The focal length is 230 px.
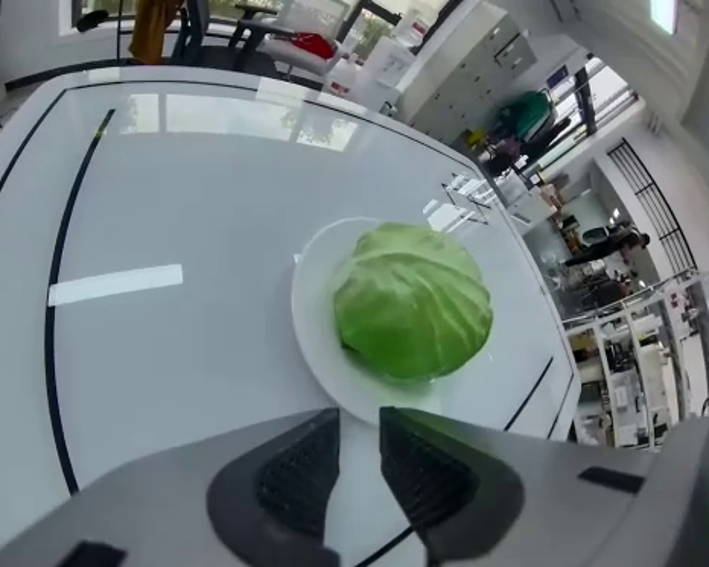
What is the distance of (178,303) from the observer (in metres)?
0.111

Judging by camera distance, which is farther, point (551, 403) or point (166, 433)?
point (551, 403)

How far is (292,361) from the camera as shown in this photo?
0.130 metres

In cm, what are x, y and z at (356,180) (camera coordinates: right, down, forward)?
(0.3, -11.2, 24.0)

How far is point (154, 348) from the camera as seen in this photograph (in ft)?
0.311

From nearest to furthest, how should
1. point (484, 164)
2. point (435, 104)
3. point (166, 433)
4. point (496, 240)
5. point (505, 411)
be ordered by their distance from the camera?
1. point (166, 433)
2. point (505, 411)
3. point (496, 240)
4. point (435, 104)
5. point (484, 164)

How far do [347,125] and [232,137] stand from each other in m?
0.163

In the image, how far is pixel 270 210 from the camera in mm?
171

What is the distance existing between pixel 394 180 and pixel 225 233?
0.707ft

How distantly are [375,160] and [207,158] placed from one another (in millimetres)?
195

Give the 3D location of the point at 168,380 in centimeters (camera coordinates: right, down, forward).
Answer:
(-9.5, 4.8, 9.2)

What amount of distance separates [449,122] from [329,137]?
10.585 ft

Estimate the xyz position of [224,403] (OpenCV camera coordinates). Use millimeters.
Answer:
(-68, 62, 101)

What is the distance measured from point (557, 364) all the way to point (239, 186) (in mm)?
527

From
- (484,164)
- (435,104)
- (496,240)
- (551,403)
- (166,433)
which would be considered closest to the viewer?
(166,433)

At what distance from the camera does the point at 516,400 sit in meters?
0.220

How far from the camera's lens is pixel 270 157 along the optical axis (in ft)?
0.639

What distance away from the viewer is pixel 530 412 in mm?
226

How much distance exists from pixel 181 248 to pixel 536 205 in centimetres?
105.8

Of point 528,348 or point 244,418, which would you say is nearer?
point 244,418

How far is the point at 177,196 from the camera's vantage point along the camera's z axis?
0.136 metres

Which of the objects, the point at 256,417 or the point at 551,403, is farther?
the point at 551,403

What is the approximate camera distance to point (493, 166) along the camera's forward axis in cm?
338.6
